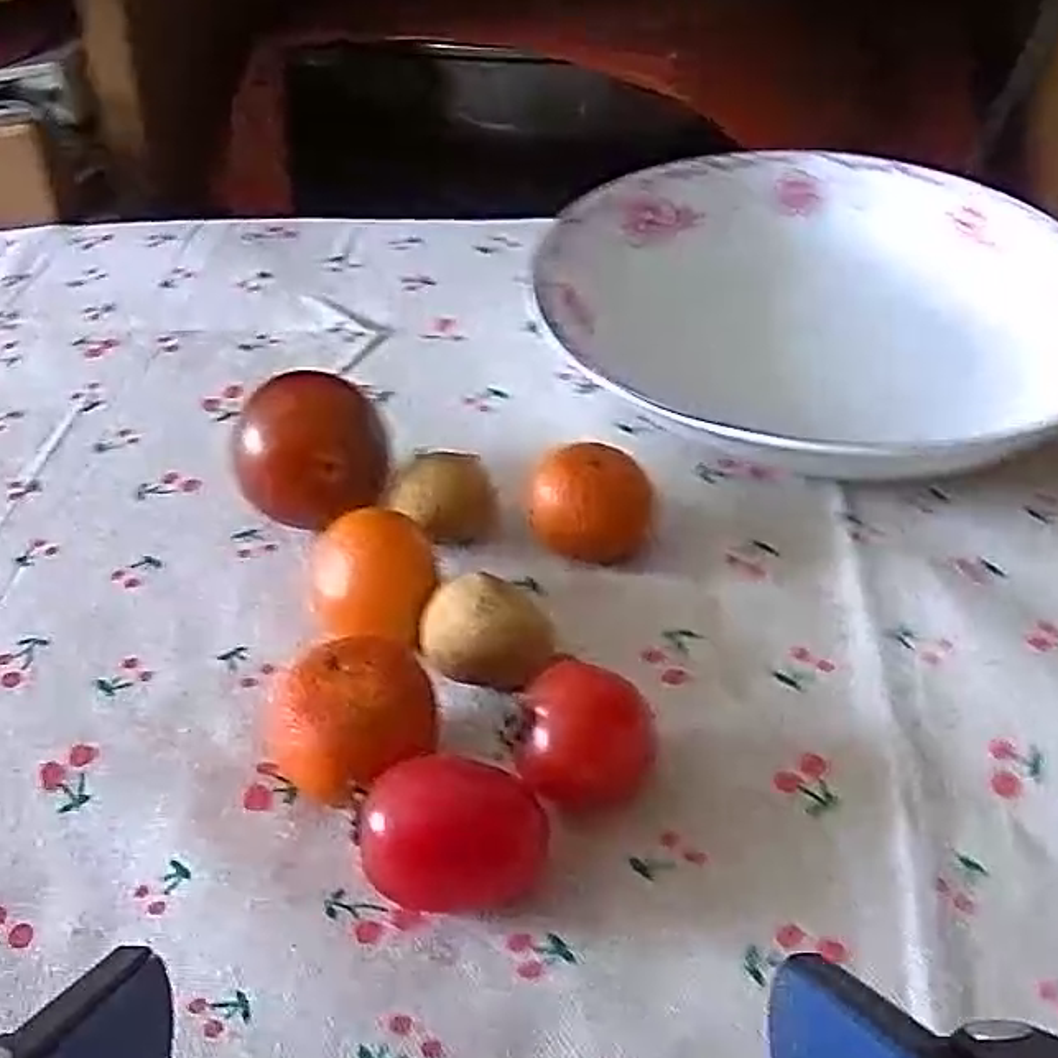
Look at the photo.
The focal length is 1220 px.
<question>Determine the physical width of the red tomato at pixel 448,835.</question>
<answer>approx. 0.036 m</answer>
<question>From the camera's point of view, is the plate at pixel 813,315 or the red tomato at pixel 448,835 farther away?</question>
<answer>the plate</answer>
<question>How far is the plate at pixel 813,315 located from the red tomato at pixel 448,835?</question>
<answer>approx. 0.236 m</answer>
